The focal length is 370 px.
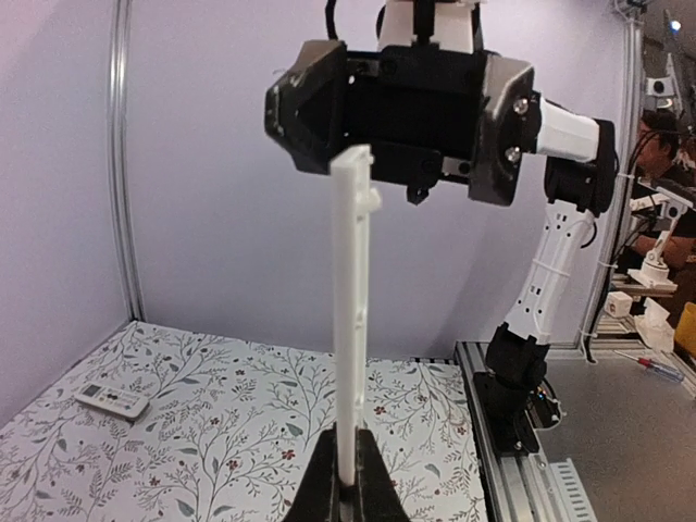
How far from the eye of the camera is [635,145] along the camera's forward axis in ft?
1.767

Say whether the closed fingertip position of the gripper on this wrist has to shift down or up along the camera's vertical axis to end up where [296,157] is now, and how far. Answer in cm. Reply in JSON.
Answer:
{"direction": "up", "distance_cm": 8.8}

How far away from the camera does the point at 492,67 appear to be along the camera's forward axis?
12.6cm

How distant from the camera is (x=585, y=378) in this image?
0.586 metres

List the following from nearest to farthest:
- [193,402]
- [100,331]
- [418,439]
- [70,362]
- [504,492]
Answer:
[504,492] → [418,439] → [193,402] → [70,362] → [100,331]

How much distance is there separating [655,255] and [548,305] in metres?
1.019

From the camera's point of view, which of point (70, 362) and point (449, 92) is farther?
point (70, 362)

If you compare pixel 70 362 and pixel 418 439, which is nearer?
pixel 418 439

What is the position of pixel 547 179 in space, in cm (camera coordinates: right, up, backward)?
(28.0, 10.5, -45.4)

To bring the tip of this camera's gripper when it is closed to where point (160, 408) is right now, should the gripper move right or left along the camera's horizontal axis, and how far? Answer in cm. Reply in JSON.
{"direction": "left", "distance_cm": 28.7}

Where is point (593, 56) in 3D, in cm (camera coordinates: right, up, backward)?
(46.8, 37.7, -52.2)

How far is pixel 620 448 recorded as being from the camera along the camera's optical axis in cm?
40.8

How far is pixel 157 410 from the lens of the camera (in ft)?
1.608

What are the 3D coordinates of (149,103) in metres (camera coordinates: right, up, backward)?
(-0.402, 0.313, -0.650)

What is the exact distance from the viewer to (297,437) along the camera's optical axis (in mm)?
475

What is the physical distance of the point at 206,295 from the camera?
762mm

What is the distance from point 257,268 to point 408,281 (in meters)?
0.299

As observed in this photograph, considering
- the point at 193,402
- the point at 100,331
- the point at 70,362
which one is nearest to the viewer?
the point at 193,402

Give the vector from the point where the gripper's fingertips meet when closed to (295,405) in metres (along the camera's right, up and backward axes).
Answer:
(-0.077, -0.179, -0.447)

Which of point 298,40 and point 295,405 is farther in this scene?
point 298,40

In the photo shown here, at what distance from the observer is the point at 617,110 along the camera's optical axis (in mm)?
545

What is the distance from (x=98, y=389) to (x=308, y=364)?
0.370m

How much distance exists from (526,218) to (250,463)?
24.23 inches

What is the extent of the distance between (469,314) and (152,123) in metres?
0.757

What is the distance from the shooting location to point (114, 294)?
717 mm

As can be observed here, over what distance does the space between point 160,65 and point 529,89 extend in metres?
0.738

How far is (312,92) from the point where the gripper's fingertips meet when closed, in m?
0.116
